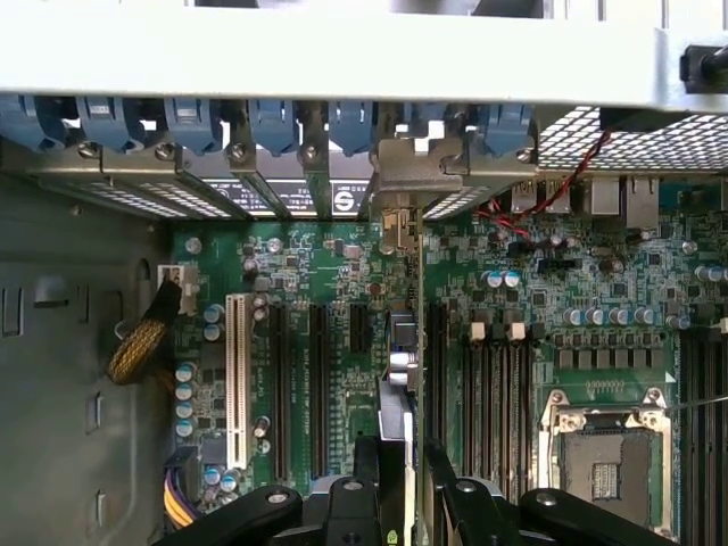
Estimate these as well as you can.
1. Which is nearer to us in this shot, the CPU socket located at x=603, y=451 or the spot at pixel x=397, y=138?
The spot at pixel x=397, y=138.
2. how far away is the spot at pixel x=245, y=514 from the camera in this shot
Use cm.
8.5 cm.
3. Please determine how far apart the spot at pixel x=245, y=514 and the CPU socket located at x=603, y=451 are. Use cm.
22.5 cm.
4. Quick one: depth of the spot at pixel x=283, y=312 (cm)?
23.1 cm.
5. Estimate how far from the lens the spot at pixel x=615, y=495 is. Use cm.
24.3 cm.
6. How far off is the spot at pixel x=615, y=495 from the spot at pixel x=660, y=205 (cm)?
16.0 cm.
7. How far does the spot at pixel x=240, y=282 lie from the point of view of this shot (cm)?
23.3 cm.
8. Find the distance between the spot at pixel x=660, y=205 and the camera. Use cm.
24.0 cm.
